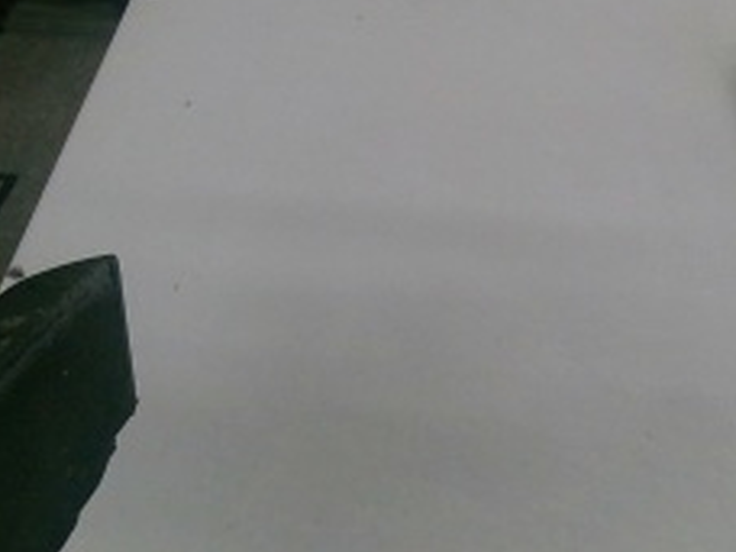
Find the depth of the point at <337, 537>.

14.2 centimeters

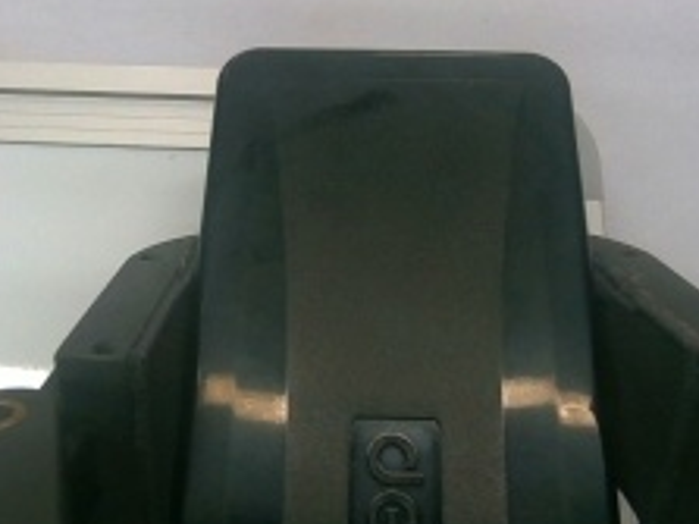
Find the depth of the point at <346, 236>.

8.5 centimeters

